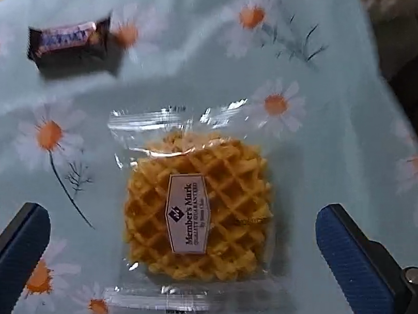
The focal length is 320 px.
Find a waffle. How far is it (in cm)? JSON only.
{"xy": [198, 214], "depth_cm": 15.4}
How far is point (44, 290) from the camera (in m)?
0.176
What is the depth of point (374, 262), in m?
0.068
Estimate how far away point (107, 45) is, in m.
0.233
